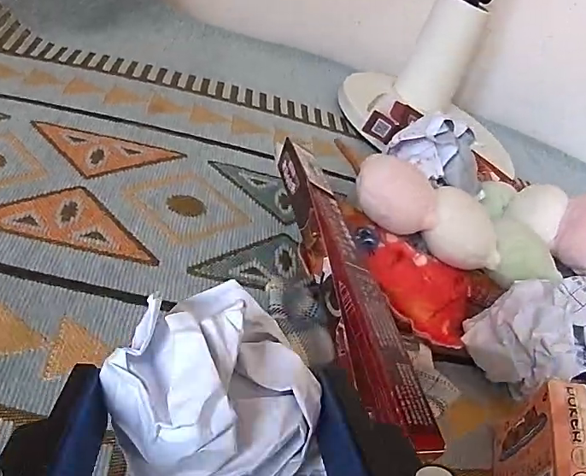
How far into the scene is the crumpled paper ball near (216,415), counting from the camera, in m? 0.096
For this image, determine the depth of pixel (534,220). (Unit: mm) 276
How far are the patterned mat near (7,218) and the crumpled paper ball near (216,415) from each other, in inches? 6.1
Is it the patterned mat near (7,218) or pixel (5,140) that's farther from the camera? pixel (5,140)
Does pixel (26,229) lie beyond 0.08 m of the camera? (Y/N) Y
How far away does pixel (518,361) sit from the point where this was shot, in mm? 209
